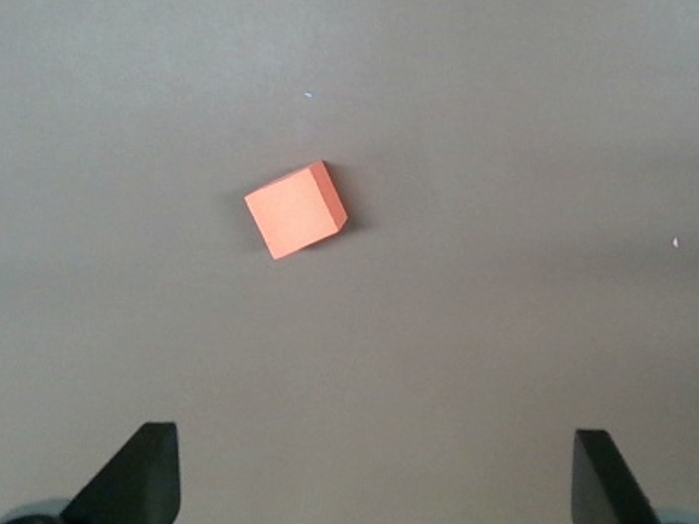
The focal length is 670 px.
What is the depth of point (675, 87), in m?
0.597
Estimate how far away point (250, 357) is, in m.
0.659
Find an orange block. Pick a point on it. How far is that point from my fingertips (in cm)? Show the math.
Where the fingertips would meet: at (376, 463), depth ≈ 16.4 cm
Orange block: at (296, 210), depth ≈ 56.8 cm
Ahead = object depth - fingertip depth = 56.8 - 16.4 = 40.4 cm
Right of the fingertips ≈ -9.3 cm
Down from the fingertips ≈ -6.2 cm
Straight-line distance = √(ahead² + right² + down²) = √(40.4² + (-9.3)² + (-6.2)²) = 41.9 cm
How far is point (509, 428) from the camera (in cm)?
66.3
